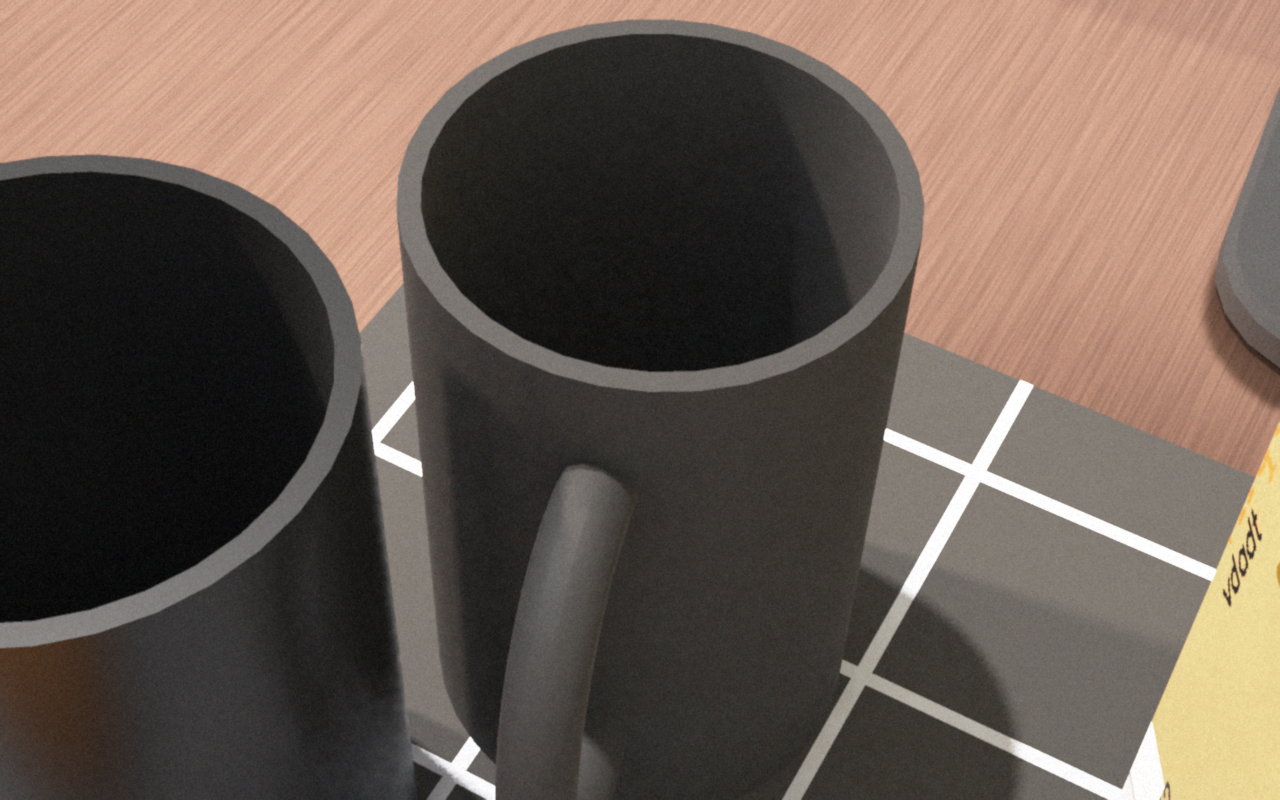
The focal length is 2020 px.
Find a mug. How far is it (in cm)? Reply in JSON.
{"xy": [708, 476], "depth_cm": 24.5}
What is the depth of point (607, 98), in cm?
27.9
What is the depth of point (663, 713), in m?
0.29
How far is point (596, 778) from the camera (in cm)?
28.3
